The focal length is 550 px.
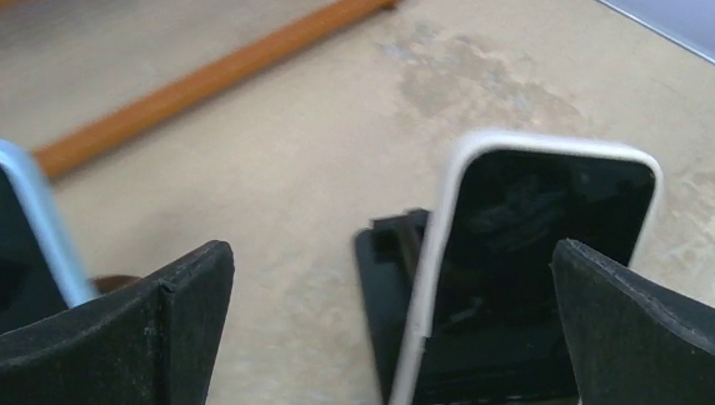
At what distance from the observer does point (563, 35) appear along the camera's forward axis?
39.1cm

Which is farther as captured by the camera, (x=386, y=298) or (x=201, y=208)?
(x=201, y=208)

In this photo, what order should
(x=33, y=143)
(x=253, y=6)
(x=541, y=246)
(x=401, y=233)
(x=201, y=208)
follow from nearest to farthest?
(x=541, y=246)
(x=401, y=233)
(x=201, y=208)
(x=33, y=143)
(x=253, y=6)

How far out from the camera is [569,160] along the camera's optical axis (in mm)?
160

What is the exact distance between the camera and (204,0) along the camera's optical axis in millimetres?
422

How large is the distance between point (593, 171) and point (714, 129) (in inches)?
9.57

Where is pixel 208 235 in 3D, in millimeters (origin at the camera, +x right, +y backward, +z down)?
(-84, -316, 19)

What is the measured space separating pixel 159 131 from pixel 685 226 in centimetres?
32.8

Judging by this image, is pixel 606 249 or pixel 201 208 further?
pixel 201 208

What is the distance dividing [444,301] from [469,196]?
3.8cm

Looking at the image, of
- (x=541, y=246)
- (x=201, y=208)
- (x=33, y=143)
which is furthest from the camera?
(x=33, y=143)

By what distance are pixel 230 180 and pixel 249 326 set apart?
9.4 centimetres

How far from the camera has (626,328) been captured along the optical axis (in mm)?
100

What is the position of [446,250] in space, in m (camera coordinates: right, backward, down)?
(0.028, -0.169, 0.015)

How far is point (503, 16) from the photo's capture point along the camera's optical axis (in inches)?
15.86

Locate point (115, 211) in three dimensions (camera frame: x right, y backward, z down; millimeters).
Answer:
(-140, -327, 5)

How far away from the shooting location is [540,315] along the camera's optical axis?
185 mm

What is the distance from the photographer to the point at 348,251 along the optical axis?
30.6 cm

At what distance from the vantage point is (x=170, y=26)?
409 millimetres

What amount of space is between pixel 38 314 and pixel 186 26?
0.27 meters

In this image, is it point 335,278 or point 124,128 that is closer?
point 335,278

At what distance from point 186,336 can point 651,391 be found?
93 millimetres

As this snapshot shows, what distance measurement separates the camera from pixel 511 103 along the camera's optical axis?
35.8 cm
